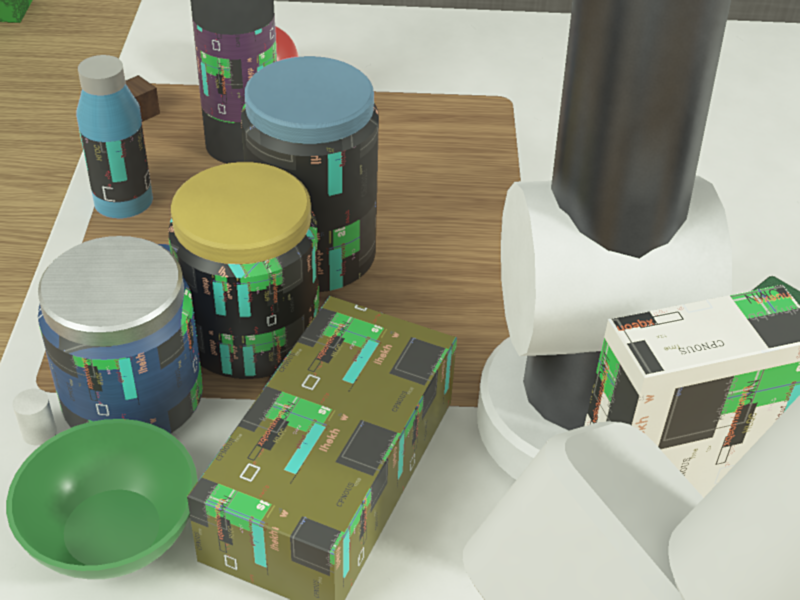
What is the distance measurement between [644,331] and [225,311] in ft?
0.892

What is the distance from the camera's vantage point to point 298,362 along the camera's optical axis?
0.648 meters

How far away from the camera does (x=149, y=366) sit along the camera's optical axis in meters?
0.631

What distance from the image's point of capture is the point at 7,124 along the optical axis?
2.023m

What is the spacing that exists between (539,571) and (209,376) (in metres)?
0.396

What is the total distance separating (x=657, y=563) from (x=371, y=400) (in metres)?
0.307

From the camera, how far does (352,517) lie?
1.874ft

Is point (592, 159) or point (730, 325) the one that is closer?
point (730, 325)

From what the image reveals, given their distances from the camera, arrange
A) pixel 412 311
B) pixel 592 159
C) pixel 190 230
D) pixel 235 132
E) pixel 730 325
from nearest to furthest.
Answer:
1. pixel 730 325
2. pixel 592 159
3. pixel 190 230
4. pixel 412 311
5. pixel 235 132

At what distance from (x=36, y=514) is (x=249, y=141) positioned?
25.7 centimetres

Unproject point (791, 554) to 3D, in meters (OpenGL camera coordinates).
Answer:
(0.104, -0.068, -0.300)

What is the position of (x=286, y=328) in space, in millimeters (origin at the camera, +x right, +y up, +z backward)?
(-70, -17, -693)

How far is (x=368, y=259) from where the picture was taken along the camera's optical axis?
0.782 m

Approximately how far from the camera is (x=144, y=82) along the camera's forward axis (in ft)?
3.006

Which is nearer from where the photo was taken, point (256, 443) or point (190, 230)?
point (256, 443)

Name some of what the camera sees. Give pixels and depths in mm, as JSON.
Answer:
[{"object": "jar", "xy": [322, 151], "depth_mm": 693}]

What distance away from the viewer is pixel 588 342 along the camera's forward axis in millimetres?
584

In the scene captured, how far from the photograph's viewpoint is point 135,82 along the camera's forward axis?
0.916 meters
